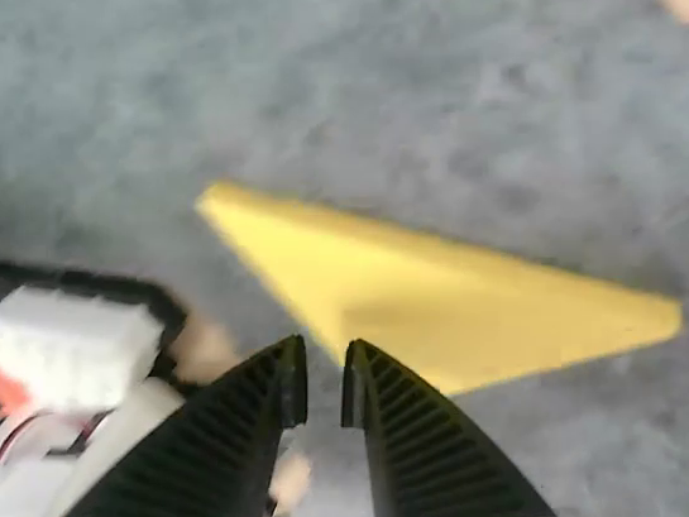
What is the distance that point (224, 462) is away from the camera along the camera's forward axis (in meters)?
0.091

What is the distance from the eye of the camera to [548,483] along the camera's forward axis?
164 mm

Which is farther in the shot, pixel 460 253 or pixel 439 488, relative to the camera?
pixel 460 253

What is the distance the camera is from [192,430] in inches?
3.74

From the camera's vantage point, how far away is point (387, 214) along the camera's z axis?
0.121 meters

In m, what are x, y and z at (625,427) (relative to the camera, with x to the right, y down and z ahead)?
(0.068, 0.041, 0.140)

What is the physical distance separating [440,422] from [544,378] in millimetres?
48

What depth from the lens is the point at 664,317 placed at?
11.6cm

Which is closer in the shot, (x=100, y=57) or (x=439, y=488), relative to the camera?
(x=439, y=488)

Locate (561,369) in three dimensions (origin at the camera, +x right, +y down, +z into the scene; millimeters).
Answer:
(50, 26, 134)

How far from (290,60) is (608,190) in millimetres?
62

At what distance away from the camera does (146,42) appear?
11.4cm

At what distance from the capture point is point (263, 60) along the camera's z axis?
0.106m

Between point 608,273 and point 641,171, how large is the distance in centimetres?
2.3

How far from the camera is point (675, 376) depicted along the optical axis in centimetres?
12.6

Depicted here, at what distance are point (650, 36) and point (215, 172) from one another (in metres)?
0.088

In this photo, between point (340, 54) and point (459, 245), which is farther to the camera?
point (459, 245)

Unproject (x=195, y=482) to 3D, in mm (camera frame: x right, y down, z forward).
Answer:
(-22, 34, 86)

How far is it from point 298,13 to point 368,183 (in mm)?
35

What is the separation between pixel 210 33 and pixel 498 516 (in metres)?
0.095

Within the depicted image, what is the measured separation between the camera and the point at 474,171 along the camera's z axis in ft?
0.356
